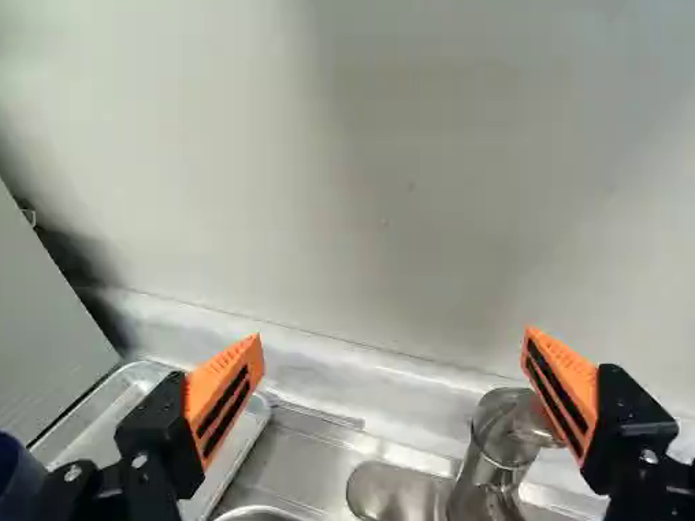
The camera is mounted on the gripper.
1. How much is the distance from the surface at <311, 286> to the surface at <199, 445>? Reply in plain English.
Approximately 0.246 m.
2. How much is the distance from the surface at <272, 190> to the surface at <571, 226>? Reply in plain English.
Approximately 0.256 m.
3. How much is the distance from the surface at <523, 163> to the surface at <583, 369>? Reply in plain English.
Approximately 0.151 m.
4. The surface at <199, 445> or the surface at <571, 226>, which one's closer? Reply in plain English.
The surface at <199, 445> is nearer the lens.
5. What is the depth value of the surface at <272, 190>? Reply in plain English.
The camera is 0.317 m from the surface at <272, 190>.
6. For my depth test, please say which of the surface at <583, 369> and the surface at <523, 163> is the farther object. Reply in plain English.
The surface at <523, 163> sits farther back.
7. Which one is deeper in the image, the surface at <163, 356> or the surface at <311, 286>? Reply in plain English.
The surface at <163, 356> is further.
